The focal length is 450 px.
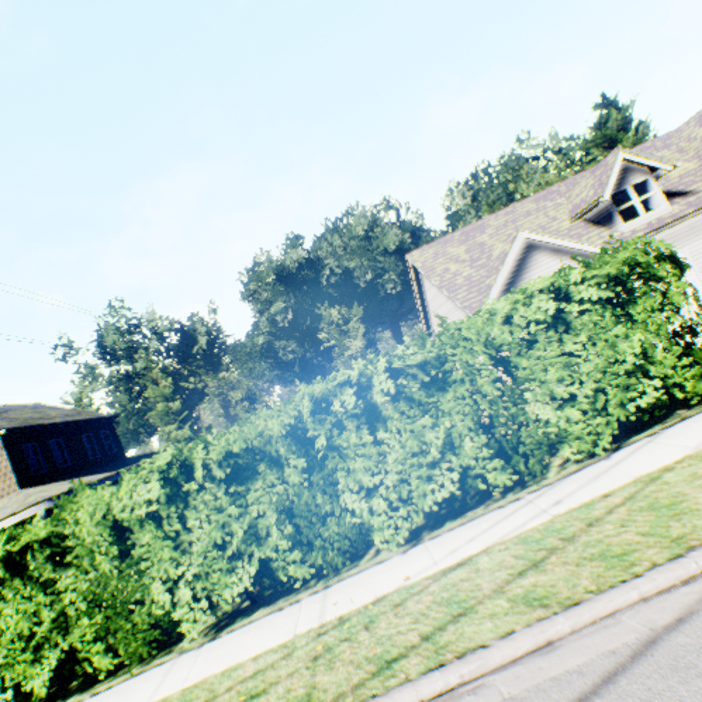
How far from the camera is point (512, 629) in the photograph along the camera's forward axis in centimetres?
460

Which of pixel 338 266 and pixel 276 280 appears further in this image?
pixel 338 266

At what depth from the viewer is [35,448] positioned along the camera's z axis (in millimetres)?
22111

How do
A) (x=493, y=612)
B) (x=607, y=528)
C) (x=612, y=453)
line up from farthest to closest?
(x=612, y=453) → (x=607, y=528) → (x=493, y=612)

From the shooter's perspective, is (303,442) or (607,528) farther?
(303,442)

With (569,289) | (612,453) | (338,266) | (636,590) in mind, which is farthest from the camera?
(338,266)

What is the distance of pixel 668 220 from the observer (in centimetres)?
1855

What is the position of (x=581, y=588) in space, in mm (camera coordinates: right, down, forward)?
(2306, 2395, 4766)

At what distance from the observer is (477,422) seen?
8.05 metres

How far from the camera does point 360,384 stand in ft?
26.9

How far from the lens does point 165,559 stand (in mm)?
7734

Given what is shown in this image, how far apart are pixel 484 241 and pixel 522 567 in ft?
61.7

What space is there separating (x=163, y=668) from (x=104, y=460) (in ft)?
78.0

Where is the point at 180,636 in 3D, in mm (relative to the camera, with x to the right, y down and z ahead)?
(-3258, 5410, 8454)

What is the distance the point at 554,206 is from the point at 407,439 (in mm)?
19141

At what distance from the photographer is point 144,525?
783cm

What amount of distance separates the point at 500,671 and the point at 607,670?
3.01ft

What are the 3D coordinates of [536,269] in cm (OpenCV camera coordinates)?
(735, -329, 1849)

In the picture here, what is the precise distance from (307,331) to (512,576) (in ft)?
169

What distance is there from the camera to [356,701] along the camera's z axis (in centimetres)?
453

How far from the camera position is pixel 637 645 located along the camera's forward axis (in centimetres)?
397

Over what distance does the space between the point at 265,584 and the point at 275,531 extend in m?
1.16

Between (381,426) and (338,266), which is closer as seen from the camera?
(381,426)
